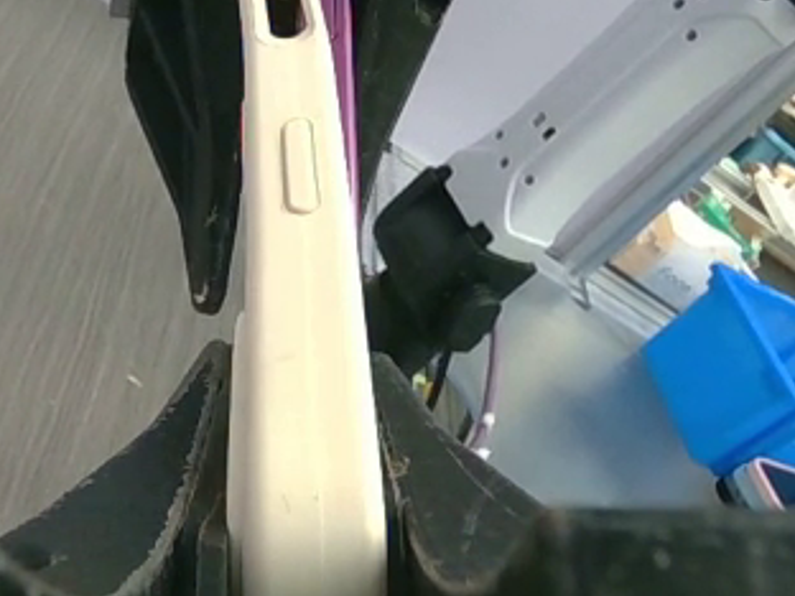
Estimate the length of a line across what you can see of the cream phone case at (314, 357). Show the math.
True size: about 1.2 cm
Opposite edges: (235, 365), (365, 353)
Size in the image = sqrt((365 - 235)^2 + (365 - 353)^2) = 131 px
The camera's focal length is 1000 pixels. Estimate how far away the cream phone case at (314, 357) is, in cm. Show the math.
Distance from the camera = focal length * true size / size in the image = 1000 * 1.2 / 131 = 9.2 cm
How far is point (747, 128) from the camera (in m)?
0.846
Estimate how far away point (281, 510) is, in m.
0.083
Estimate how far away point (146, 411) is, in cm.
52.5
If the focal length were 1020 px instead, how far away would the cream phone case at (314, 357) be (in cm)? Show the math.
Distance from the camera = focal length * true size / size in the image = 1020 * 1.2 / 131 = 9.3 cm
